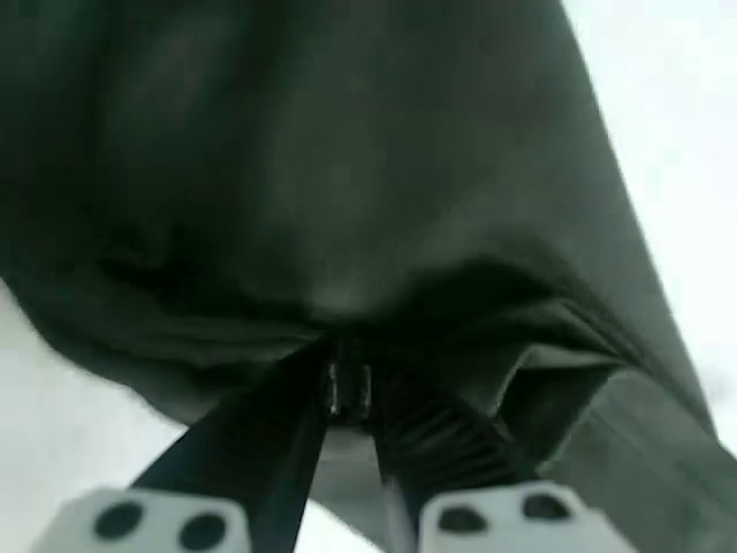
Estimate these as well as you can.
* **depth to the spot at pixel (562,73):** 5.2 in
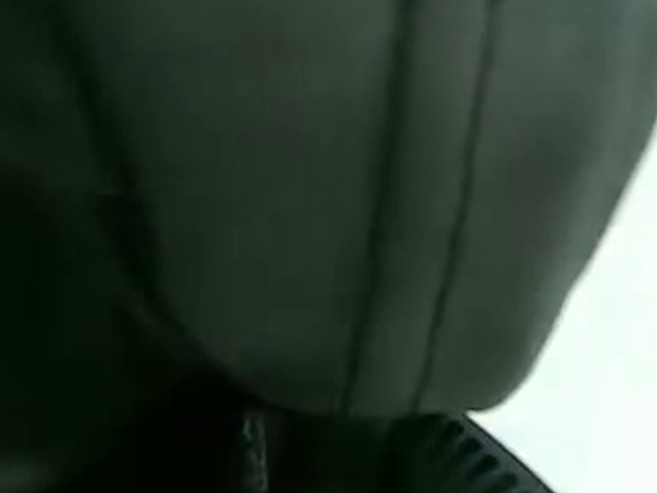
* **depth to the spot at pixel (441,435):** 4.4 in
